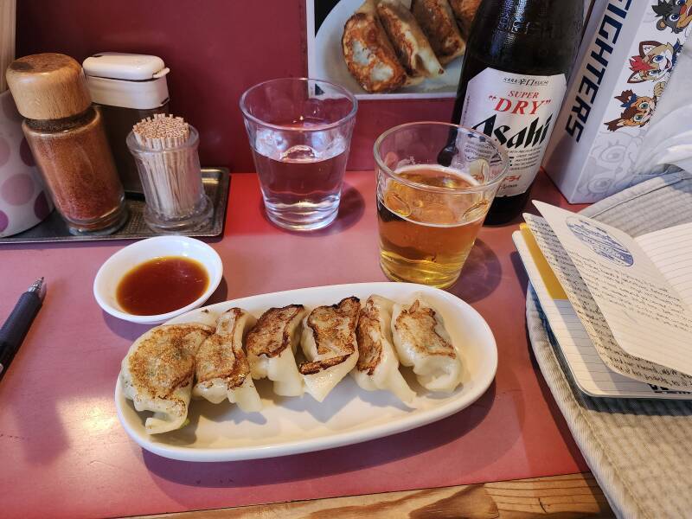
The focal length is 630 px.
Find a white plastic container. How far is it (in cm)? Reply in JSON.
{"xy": [125, 100], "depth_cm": 41.1}
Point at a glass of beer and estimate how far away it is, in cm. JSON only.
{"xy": [433, 198], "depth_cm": 37.4}
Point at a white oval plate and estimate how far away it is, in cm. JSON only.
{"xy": [338, 406], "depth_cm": 33.3}
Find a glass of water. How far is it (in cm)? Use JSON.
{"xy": [299, 147], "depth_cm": 41.3}
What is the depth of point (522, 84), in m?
0.381
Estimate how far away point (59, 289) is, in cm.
39.5
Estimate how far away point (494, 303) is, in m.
0.400
